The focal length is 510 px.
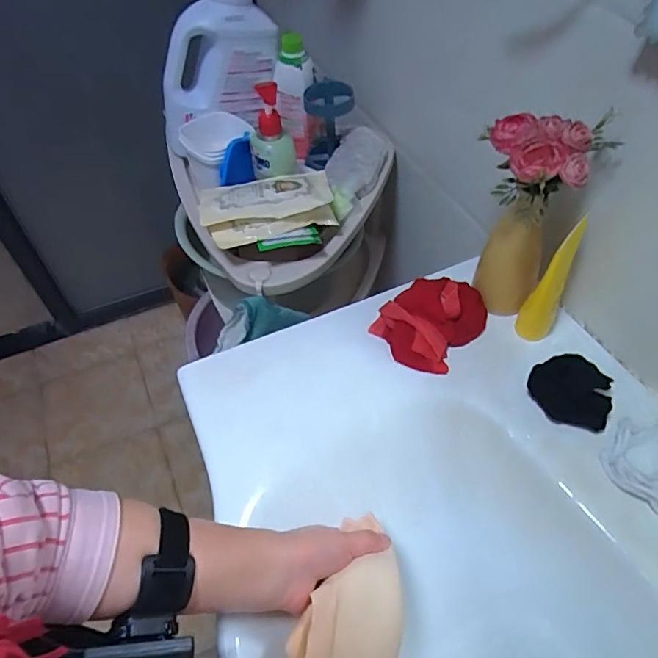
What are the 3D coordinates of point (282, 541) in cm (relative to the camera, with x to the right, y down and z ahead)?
(-3.7, 16.7, 40.4)

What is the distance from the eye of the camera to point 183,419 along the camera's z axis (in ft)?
4.908

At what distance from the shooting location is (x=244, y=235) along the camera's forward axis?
65.3 cm

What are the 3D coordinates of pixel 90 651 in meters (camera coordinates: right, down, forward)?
(-0.149, 0.201, 0.320)

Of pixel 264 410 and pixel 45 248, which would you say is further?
pixel 45 248

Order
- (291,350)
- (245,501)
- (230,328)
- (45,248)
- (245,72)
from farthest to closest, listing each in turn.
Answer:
(45,248), (245,72), (230,328), (291,350), (245,501)

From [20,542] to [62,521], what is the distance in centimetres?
2.8

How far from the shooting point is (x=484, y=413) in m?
0.552

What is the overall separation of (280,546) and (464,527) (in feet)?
0.718

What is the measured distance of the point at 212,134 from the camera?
2.715ft

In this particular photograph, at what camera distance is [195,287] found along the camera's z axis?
5.161 ft

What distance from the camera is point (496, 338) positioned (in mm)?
596

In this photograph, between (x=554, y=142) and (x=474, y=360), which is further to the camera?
(x=474, y=360)

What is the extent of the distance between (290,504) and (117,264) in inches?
55.12

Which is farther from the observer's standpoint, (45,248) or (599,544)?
(45,248)

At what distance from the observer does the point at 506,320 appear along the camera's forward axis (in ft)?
2.007

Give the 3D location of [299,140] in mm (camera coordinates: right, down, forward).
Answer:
(-48, -313, 852)

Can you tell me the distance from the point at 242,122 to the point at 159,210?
76.7 cm

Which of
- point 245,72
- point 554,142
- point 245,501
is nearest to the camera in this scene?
point 554,142

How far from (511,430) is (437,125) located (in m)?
0.517

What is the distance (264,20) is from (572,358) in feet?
2.086

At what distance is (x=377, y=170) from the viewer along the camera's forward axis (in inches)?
30.51

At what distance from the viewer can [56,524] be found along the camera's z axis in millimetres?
305
